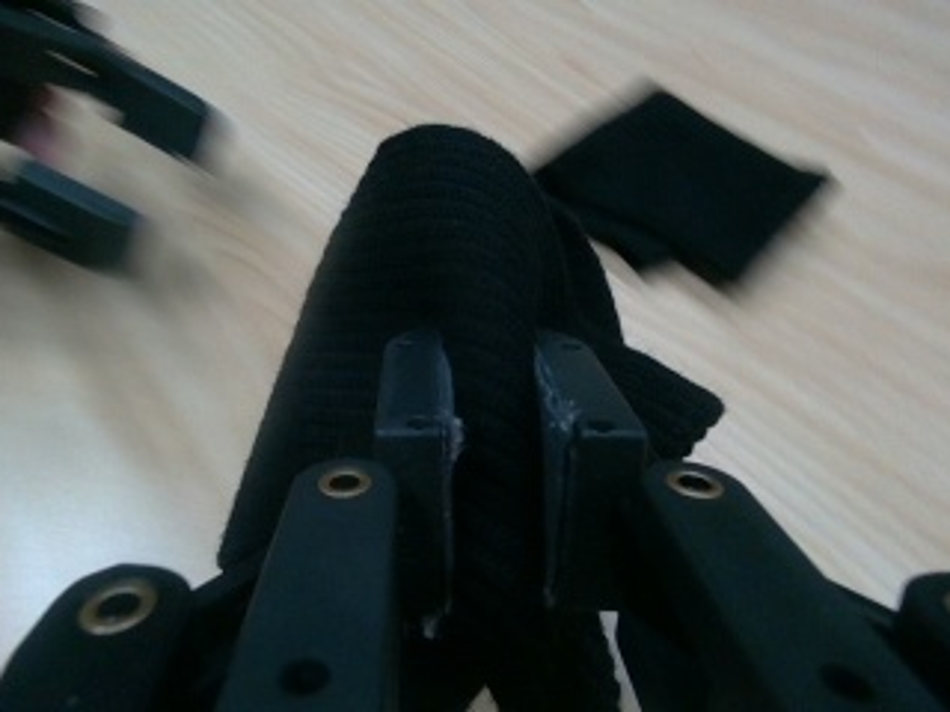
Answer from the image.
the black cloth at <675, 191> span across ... 0.087 m
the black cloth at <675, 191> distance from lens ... 0.257 m
